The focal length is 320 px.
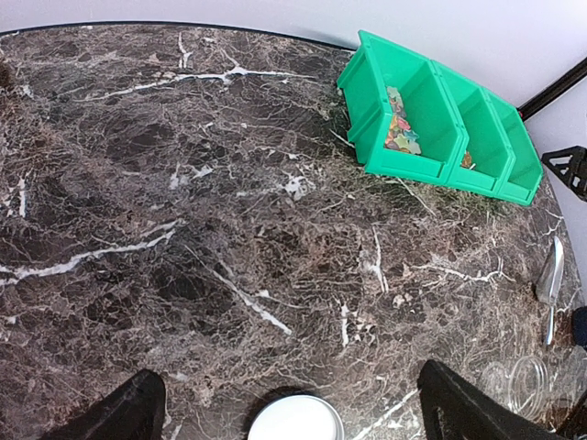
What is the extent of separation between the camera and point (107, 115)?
10.65 inches

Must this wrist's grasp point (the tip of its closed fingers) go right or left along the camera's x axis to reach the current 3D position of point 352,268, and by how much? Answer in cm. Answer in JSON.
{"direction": "right", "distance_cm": 6.3}

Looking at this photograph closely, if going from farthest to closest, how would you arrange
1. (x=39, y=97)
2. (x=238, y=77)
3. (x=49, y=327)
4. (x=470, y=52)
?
(x=470, y=52) > (x=238, y=77) > (x=39, y=97) > (x=49, y=327)

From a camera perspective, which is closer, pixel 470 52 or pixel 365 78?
pixel 365 78

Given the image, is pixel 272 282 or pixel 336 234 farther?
pixel 336 234

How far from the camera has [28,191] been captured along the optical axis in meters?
0.218

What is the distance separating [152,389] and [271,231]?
0.685 feet

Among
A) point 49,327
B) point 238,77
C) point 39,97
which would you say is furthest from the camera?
point 238,77

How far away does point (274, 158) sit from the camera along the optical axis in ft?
1.041

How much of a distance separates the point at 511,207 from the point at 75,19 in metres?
0.751

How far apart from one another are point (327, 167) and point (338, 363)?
0.660 feet

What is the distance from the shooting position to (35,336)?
0.183 meters

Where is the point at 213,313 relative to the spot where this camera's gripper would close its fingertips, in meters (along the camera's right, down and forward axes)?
(-0.061, 0.021, 0.152)

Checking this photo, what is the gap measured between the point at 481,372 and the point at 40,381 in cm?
46.6

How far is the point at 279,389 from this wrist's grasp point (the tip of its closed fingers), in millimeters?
170

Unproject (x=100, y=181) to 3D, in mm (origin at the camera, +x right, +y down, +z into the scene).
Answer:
(-166, -36, 247)

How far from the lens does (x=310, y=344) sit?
0.859 ft

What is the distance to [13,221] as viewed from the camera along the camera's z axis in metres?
0.205

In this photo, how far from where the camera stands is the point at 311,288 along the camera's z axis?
0.281 meters

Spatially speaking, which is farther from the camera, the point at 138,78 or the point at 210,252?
the point at 138,78

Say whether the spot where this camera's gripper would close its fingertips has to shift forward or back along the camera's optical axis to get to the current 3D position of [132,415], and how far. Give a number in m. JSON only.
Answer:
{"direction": "back", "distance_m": 0.022}

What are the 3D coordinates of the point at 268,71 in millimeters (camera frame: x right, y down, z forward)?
(-22, -185, 361)

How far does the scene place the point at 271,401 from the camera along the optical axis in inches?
9.12

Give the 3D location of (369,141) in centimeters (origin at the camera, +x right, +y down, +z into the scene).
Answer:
(8.9, -8.5, 32.3)

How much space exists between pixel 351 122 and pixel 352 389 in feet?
0.973

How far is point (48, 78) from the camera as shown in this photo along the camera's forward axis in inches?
10.15

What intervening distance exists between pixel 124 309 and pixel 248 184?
6.24 inches
